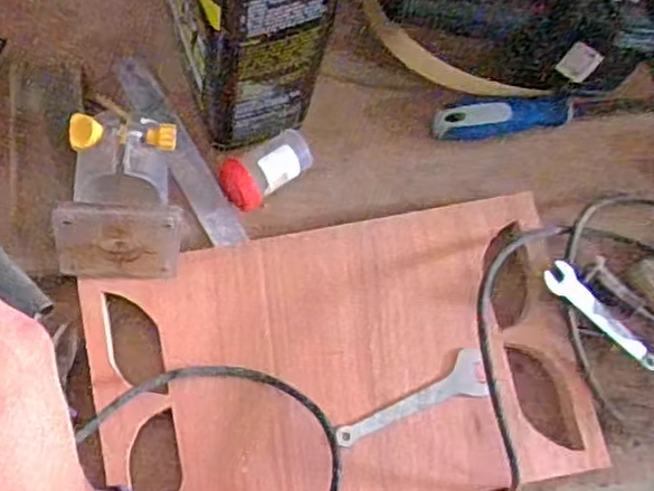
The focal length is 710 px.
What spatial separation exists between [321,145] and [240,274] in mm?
137

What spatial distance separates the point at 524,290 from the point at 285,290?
19.0 centimetres

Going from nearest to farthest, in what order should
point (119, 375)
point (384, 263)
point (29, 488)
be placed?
point (29, 488) < point (119, 375) < point (384, 263)

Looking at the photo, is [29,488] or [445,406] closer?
[29,488]

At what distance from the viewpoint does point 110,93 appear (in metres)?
0.59

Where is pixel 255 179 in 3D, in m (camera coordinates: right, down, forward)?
(-0.058, -0.053, 0.566)

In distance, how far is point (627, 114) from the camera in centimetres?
65.6

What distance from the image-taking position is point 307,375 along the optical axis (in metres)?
0.55

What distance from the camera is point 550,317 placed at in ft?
1.90

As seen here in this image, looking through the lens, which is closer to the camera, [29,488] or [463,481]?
[29,488]

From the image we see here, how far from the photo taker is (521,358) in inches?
23.21

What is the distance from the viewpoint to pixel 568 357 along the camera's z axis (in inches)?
22.62

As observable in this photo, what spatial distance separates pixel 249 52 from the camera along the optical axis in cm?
45.1

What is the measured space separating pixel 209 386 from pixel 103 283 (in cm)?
11.7

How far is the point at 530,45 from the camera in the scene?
60.6cm

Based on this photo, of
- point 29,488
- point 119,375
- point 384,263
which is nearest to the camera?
point 29,488

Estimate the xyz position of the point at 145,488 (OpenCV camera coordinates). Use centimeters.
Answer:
(-13.9, 18.7, 52.4)

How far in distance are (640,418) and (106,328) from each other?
1.431ft

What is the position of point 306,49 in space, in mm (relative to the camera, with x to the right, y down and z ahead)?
(-15, -131, 482)

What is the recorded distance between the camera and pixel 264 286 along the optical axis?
1.835ft

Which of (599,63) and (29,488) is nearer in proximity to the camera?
(29,488)

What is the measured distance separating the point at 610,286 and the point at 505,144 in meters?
0.14

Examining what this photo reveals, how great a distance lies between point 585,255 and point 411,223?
13.9 cm
